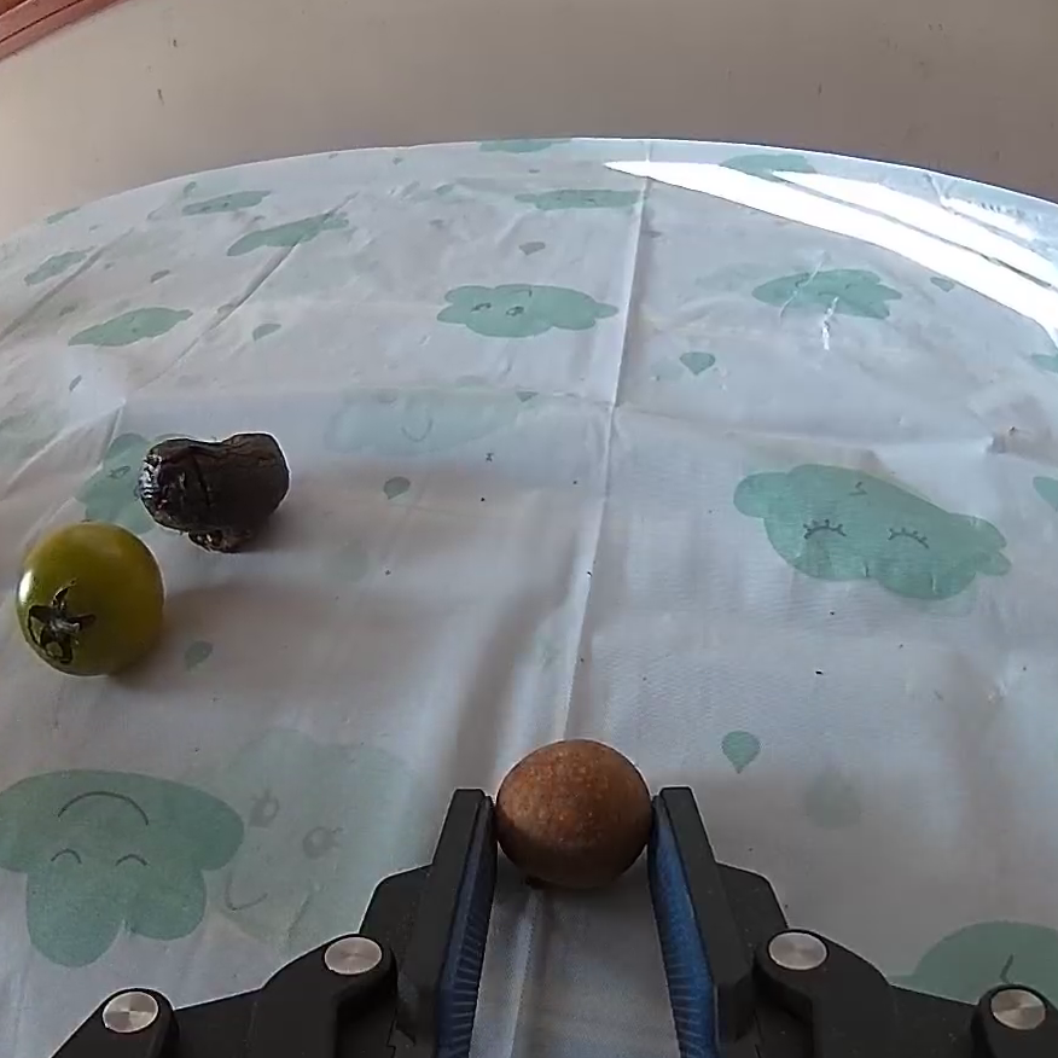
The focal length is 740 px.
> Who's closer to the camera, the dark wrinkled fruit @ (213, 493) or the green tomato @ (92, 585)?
It's the green tomato.
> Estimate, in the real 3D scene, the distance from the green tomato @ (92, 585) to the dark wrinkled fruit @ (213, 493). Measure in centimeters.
Roughly 3.7 cm.
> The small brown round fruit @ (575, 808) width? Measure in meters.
0.023 m or so.
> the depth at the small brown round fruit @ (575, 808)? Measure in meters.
Its depth is about 0.107 m.
